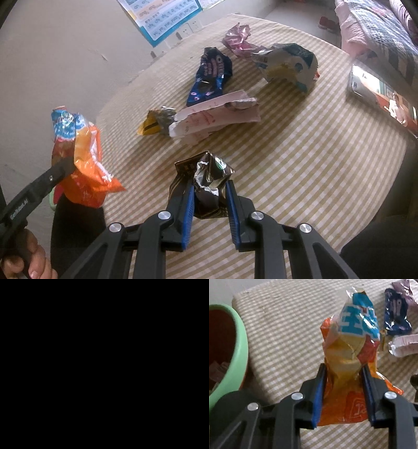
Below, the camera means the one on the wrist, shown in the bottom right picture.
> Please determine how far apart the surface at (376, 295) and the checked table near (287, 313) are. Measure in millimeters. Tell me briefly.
Looks like 223 millimetres.
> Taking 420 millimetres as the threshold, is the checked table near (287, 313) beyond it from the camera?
no
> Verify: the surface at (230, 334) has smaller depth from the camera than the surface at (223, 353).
yes
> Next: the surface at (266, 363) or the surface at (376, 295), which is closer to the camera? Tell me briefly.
Should be the surface at (266, 363).
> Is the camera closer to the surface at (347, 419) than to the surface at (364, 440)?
yes
